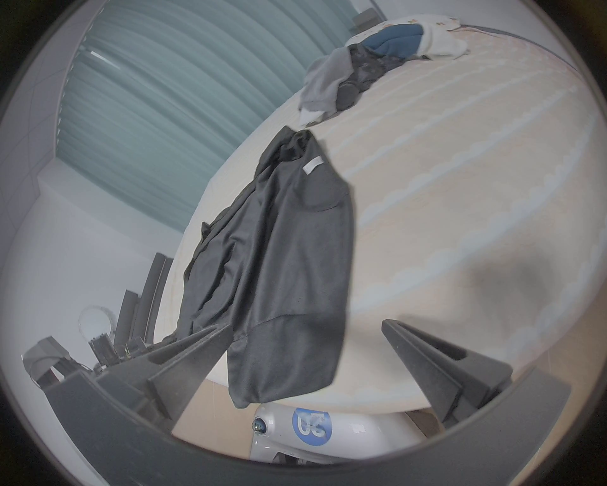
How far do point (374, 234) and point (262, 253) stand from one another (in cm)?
15.1

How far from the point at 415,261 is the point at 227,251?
31.9cm

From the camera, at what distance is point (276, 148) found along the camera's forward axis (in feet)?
1.010

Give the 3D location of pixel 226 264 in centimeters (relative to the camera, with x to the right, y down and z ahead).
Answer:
(-14.7, 4.1, 29.8)

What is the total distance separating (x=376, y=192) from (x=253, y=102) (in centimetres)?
157.0

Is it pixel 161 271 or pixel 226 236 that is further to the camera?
pixel 161 271

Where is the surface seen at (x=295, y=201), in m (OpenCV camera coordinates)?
(-0.011, -0.062, 0.239)

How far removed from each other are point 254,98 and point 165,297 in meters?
1.588

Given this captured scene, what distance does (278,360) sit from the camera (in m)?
0.132

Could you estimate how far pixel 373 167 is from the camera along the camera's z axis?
0.177 m

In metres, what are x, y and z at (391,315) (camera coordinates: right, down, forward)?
(0.065, 0.053, 0.106)

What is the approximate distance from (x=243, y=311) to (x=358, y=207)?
0.622 feet

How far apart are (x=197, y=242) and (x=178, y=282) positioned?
195 millimetres

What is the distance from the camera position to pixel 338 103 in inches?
11.07

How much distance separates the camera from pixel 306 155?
26.3 centimetres

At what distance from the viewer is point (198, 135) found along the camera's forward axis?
122.5 cm

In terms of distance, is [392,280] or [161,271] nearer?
[392,280]

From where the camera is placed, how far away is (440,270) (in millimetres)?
96

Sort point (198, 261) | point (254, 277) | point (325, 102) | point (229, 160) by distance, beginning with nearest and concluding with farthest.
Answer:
point (254, 277)
point (325, 102)
point (198, 261)
point (229, 160)

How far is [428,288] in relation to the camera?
0.318 ft

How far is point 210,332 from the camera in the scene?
2.93 inches

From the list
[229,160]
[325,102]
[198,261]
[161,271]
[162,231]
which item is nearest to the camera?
[325,102]

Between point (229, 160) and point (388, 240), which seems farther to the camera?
point (229, 160)
